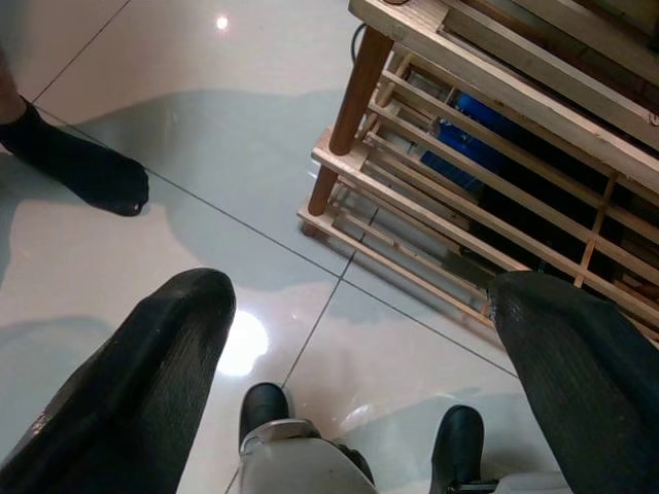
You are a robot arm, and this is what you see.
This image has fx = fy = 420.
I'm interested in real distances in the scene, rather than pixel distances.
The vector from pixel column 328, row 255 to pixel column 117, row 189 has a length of 34.1 centimetres.
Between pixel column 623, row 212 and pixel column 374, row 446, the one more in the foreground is pixel column 623, row 212.
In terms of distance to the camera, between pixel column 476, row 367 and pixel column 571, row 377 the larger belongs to pixel column 476, row 367.
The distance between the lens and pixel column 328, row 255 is 68.3 centimetres.
